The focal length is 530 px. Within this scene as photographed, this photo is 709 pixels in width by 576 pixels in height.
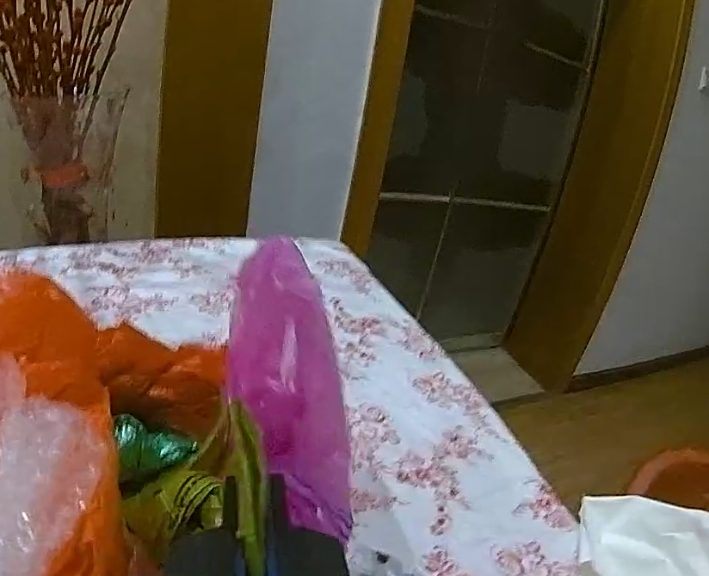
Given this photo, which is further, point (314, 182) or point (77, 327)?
point (314, 182)

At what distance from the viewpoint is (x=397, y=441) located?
0.316 m

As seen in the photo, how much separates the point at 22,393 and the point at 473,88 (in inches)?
57.39

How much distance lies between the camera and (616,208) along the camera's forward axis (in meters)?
1.535

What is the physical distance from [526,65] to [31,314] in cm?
156.2

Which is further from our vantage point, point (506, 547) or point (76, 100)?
point (76, 100)

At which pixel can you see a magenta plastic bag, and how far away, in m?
(286,387), 0.162 m

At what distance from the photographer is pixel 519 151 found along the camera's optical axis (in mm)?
1584

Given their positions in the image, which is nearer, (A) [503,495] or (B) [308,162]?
(A) [503,495]

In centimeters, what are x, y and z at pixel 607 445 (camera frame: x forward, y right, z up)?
(164.0, 90.3, -50.1)

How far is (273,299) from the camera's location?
17.9 centimetres

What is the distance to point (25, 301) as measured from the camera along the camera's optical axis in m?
0.187

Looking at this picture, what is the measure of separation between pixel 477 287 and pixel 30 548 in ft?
5.793

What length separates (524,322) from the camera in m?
1.919

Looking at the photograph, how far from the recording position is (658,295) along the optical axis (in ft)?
6.165

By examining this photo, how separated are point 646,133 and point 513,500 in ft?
4.937

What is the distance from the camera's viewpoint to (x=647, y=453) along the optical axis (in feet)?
5.427

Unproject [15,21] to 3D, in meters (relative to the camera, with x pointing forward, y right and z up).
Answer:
(0.361, -0.282, 0.254)
